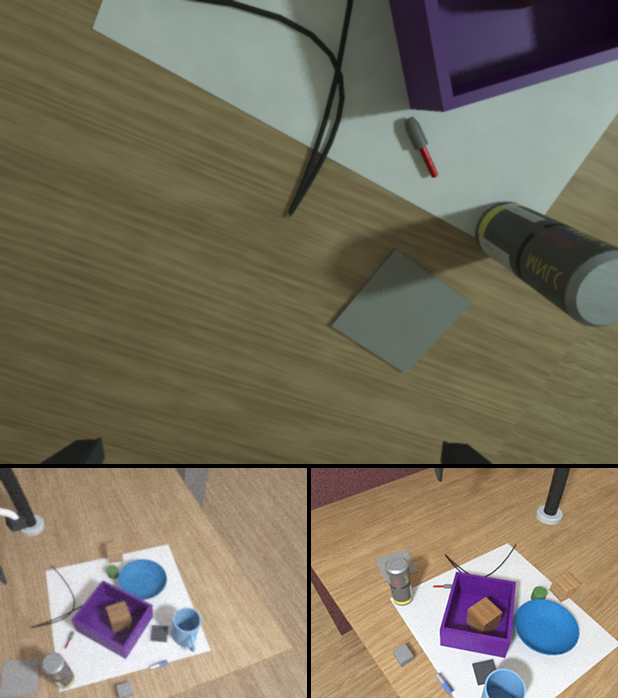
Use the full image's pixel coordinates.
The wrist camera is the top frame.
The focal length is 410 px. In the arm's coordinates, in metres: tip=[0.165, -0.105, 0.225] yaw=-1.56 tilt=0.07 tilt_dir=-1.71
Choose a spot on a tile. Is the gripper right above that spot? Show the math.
Tile: at (400, 312)
Where the gripper would land: (278, 203)
Error right in the picture ~ 0.117 m
Error up in the picture ~ -0.108 m
Picture right, in the arm's axes = (cos(yaw), sin(yaw)) = (cos(-1.56), sin(-1.56)) = (0.011, -1.000)
Picture up, in the arm's axes = (-sin(yaw), cos(yaw)) = (1.000, 0.011)
Move = error right * picture right + error up * picture up = 0.117 * (0.011, -1.000) + (-0.108) * (1.000, 0.011) = (-0.107, -0.118) m
Target = tip + move = (0.165, -0.105) + (-0.107, -0.118) = (0.058, -0.223) m
Length of the move = sqrt((-0.107)**2 + (-0.118)**2) = 0.159 m
Lined up (within 0.02 m)? 0.159 >= 0.02, so no
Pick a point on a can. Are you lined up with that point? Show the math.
Can: at (553, 261)
Where the gripper would land: (278, 203)
Error right in the picture ~ 0.183 m
Error up in the picture ~ -0.014 m
Picture right, in the arm's axes = (cos(yaw), sin(yaw)) = (cos(-1.56), sin(-1.56)) = (0.011, -1.000)
Picture up, in the arm's axes = (-sin(yaw), cos(yaw)) = (1.000, 0.011)
Move = error right * picture right + error up * picture up = 0.183 * (0.011, -1.000) + (-0.014) * (1.000, 0.011) = (-0.012, -0.183) m
Target = tip + move = (0.165, -0.105) + (-0.012, -0.183) = (0.153, -0.288) m
Length of the move = sqrt((-0.012)**2 + (-0.183)**2) = 0.183 m
Lined up (within 0.02 m)? 0.183 >= 0.02, so no
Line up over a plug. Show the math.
Plug: at (420, 143)
Where the gripper would land: (278, 203)
Error right in the picture ~ 0.120 m
Error up in the picture ~ 0.053 m
Picture right, in the arm's axes = (cos(yaw), sin(yaw)) = (cos(-1.56), sin(-1.56)) = (0.011, -1.000)
Picture up, in the arm's axes = (-sin(yaw), cos(yaw)) = (1.000, 0.011)
Move = error right * picture right + error up * picture up = 0.120 * (0.011, -1.000) + 0.053 * (1.000, 0.011) = (0.054, -0.119) m
Target = tip + move = (0.165, -0.105) + (0.054, -0.119) = (0.219, -0.224) m
Length of the move = sqrt(0.054**2 + (-0.119)**2) = 0.131 m
Lined up already (within 0.02 m)? 0.131 >= 0.02, so no
